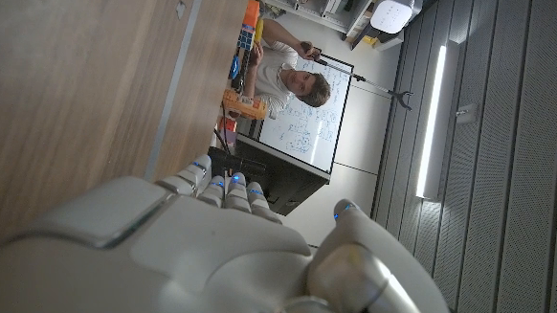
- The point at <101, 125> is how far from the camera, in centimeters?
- 15.8 cm.
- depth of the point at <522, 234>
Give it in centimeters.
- 106.3 cm.
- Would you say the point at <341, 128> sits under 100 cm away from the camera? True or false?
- False.
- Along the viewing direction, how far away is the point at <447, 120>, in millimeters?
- 1642 mm.
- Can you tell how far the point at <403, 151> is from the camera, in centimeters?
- 205.4 cm.
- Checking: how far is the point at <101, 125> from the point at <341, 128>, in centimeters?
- 233.8 cm.
